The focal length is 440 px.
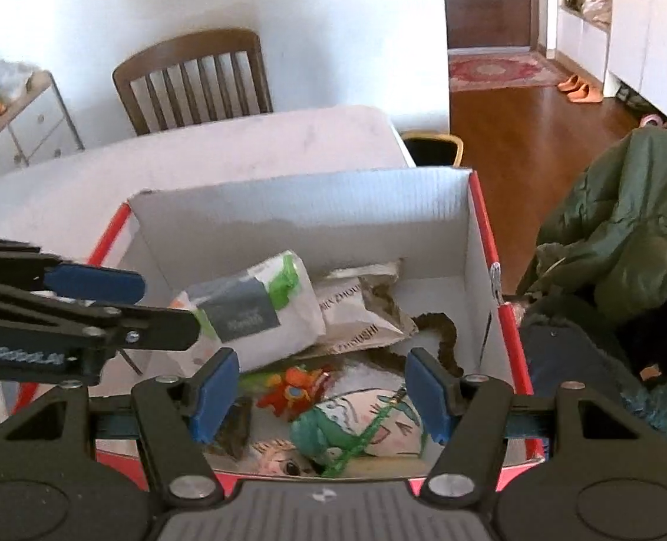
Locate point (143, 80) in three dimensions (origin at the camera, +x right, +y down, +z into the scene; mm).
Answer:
(-553, -549, 1115)

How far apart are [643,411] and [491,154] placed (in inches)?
63.72

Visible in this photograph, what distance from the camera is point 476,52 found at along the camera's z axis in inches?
102.86

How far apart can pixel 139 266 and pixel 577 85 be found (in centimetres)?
256.7

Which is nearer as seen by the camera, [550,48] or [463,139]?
[463,139]

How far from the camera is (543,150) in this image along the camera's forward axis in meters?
1.78

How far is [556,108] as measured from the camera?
6.642 ft

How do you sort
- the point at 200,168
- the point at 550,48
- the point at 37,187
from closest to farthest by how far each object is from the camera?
the point at 200,168 < the point at 37,187 < the point at 550,48

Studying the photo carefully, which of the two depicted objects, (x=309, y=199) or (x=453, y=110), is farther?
(x=453, y=110)

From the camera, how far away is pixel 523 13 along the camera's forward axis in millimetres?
2432

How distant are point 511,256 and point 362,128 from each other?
1013 millimetres

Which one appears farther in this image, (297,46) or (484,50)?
(484,50)

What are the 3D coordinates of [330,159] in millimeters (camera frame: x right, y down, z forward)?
(-3, -135, 526)

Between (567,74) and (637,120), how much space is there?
2.052 feet

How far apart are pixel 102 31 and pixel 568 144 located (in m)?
1.96

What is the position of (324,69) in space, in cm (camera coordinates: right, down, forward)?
(-2.6, -61.1, 124.9)

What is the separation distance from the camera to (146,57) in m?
1.05

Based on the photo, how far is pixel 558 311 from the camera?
23.54 inches

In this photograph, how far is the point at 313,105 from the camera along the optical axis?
4.369 ft

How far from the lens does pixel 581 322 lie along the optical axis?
57.7 centimetres

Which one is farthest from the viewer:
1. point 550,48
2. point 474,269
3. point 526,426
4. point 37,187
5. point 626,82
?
point 550,48

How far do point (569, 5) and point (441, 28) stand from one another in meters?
1.75

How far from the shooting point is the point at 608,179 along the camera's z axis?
21.43 inches
